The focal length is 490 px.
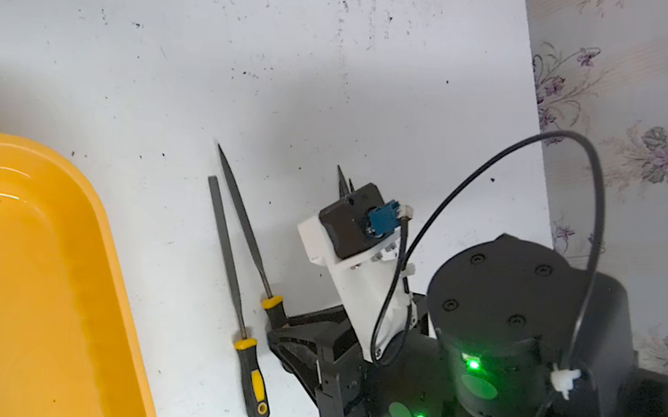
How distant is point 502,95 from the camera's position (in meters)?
0.63

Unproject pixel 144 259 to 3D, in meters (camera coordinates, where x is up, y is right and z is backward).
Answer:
(-0.032, -0.131, -0.321)

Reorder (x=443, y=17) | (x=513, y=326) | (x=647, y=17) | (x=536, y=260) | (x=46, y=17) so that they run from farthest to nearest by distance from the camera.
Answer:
(x=647, y=17), (x=443, y=17), (x=46, y=17), (x=536, y=260), (x=513, y=326)

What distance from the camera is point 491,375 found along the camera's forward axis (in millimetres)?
222

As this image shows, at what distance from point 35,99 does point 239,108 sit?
0.15m

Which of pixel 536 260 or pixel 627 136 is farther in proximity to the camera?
pixel 627 136

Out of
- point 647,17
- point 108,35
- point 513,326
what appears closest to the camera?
point 513,326

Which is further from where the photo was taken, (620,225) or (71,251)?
(620,225)

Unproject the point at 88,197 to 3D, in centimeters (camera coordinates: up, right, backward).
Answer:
(0.6, -12.7, -23.9)

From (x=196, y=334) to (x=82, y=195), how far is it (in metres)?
0.14

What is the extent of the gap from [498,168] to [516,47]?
0.14 metres

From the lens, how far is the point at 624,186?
704mm

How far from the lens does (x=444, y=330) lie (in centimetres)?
23.0

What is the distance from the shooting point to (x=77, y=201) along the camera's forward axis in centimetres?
24.8

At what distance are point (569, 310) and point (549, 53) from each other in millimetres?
612

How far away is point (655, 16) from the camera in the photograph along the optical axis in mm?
670

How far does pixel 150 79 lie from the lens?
1.121 ft

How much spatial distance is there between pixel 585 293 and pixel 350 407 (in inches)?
5.96

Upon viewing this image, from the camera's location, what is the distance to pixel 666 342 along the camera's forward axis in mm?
683

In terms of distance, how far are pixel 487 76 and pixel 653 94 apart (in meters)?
0.21

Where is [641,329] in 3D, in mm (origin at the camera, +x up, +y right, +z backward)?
(-153, 389, -702)

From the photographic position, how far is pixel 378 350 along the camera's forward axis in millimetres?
304

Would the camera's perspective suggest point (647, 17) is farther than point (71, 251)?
Yes
